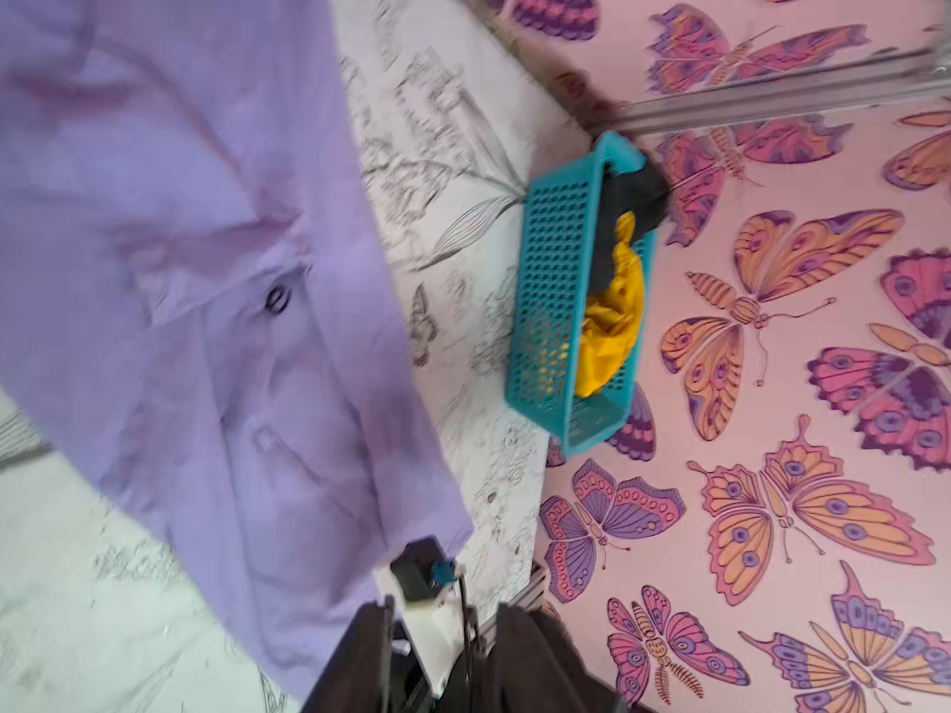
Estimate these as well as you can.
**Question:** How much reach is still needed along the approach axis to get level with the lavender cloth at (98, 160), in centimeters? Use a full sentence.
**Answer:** Counting only the direction the gripper points, the lavender cloth at (98, 160) is ahead of the jaw tips by 18.8 centimeters.

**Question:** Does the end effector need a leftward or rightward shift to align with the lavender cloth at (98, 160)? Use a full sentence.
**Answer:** From the hand's current position, the lavender cloth at (98, 160) is to the left.

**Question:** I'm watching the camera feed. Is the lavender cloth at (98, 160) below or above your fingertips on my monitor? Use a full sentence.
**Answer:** In the image, the lavender cloth at (98, 160) is above the fingertips.

